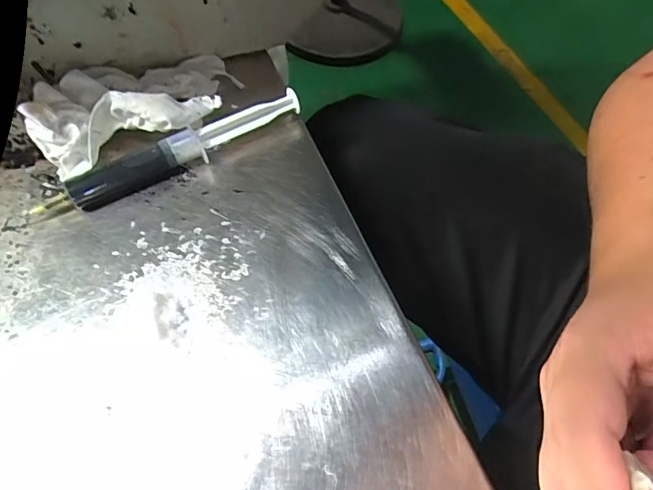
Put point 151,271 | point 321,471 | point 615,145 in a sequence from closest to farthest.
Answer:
point 321,471, point 151,271, point 615,145

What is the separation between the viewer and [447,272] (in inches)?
14.13

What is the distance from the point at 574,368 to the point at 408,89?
1.171 meters

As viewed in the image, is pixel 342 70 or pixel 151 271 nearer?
pixel 151 271

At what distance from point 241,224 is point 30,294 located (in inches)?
4.47

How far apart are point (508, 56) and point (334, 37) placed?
44.2cm

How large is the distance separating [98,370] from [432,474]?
0.165m

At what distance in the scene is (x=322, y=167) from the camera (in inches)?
11.18

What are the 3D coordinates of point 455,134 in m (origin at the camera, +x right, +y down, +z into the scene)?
(0.100, -0.086, 0.359)

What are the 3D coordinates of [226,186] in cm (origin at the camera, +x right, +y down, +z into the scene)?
(-5.9, -3.4, 27.3)

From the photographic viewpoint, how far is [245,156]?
0.935ft

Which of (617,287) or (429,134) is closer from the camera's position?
(617,287)

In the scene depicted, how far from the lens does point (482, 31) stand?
119.3 centimetres

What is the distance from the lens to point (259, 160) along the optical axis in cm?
28.4

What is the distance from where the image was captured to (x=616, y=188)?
0.248 m

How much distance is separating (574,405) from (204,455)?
0.503ft

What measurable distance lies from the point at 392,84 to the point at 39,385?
3.806 feet

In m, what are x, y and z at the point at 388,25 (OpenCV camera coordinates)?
(0.161, -0.567, 1.194)

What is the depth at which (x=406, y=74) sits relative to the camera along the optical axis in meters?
1.204

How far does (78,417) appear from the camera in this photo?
213mm

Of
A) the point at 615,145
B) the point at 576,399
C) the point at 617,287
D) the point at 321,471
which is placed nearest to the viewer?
the point at 576,399

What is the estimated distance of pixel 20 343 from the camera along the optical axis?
0.746 ft

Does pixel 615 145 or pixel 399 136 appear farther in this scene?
pixel 399 136
